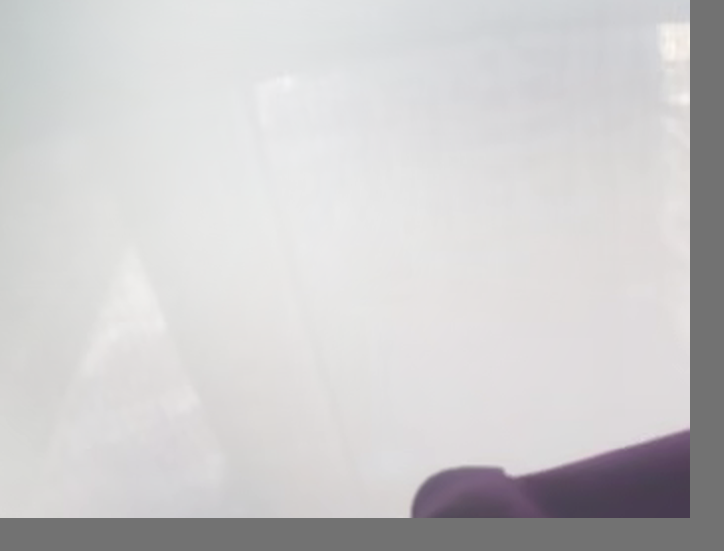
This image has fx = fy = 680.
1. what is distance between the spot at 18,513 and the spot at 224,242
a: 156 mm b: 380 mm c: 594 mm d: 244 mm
d
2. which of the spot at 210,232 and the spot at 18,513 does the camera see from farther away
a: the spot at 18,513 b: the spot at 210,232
a
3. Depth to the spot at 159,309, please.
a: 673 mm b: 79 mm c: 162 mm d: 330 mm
d
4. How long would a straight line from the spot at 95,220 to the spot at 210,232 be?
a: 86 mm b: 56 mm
b
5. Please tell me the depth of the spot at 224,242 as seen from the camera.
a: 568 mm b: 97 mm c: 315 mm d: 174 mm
c
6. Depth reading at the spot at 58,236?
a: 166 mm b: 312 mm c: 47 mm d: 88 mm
b
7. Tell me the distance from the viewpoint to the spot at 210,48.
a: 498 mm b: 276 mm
b
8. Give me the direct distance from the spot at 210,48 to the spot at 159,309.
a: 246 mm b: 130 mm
b
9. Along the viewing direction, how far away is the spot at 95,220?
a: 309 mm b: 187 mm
a
